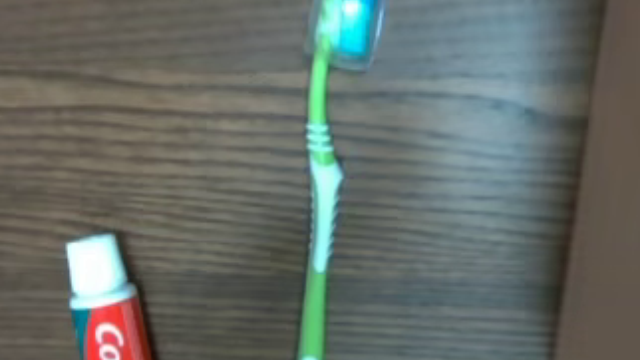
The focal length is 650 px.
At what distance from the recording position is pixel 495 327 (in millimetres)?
228

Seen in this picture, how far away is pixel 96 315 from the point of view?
8.93 inches

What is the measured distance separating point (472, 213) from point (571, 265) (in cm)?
4.0

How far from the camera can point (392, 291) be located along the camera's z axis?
0.233 metres

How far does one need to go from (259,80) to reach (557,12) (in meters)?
0.109

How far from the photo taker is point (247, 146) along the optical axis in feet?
0.785

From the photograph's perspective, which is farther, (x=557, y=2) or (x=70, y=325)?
(x=70, y=325)

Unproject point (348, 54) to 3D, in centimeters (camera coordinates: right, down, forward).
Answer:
(1.0, -4.2, 22.4)

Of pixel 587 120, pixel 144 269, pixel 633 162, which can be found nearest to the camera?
pixel 633 162

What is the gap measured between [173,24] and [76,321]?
0.357 ft

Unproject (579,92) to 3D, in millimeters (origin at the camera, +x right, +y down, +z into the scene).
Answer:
(93, -31, 224)

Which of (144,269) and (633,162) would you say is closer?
(633,162)

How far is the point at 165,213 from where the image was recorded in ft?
0.800

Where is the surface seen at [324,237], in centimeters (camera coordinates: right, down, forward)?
(0.2, 2.0, 22.9)

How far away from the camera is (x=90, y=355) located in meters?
0.228

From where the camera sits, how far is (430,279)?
0.231 m

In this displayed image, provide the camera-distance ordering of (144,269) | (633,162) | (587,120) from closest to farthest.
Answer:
(633,162)
(587,120)
(144,269)

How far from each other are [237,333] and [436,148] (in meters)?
0.100

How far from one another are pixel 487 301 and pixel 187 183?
0.117m

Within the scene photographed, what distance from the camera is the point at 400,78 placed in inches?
9.12

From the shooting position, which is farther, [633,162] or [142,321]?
[142,321]

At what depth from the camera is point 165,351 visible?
24.5cm

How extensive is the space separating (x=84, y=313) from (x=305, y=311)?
74 millimetres
